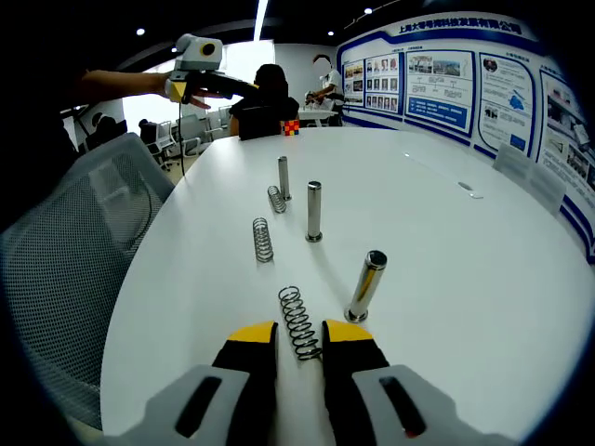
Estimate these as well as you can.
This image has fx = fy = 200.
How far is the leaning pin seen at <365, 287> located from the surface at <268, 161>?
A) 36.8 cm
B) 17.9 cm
A)

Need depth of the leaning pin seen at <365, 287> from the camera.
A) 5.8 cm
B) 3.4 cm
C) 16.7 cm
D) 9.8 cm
D)

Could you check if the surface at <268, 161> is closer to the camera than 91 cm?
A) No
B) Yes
B)

